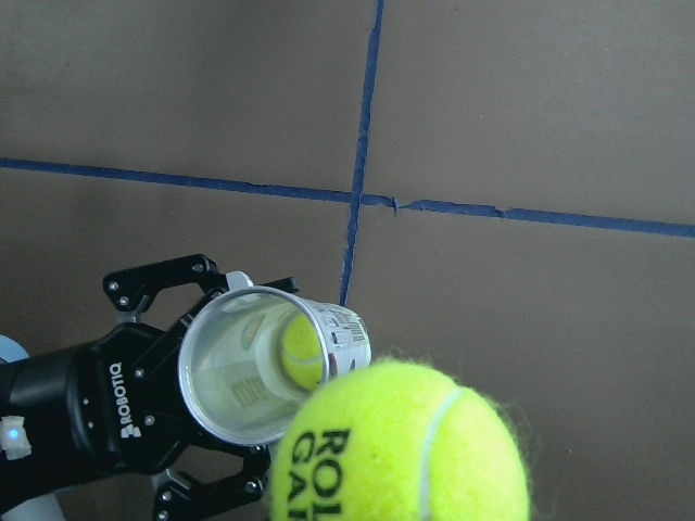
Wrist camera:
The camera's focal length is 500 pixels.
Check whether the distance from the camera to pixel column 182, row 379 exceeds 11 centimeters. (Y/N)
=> Y
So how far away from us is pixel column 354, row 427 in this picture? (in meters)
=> 0.132 meters
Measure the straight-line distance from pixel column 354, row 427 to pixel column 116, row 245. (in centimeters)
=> 43.7 centimeters
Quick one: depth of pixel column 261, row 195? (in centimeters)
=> 47.9 centimeters
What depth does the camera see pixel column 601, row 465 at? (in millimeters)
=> 411 millimeters
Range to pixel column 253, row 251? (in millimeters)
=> 475 millimeters
